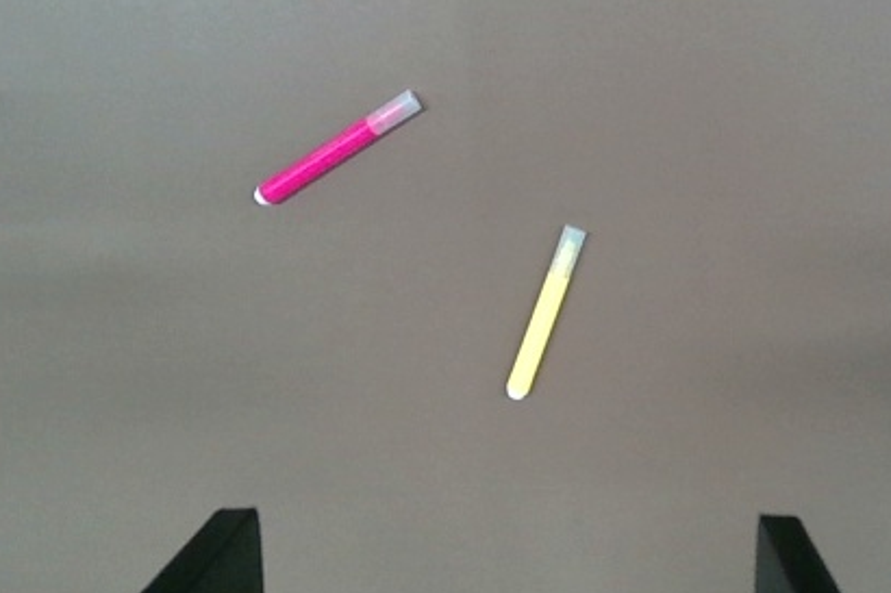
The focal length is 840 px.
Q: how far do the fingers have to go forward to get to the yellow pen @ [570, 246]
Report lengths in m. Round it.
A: About 0.43 m, forward only.
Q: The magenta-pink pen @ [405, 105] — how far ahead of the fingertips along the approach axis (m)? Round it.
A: About 0.42 m.
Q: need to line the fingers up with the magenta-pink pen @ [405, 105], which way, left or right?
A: For the magenta-pink pen @ [405, 105], it's left.
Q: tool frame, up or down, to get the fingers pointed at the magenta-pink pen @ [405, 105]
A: Move the gripper up.
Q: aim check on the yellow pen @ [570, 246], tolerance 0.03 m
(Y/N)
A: Y.
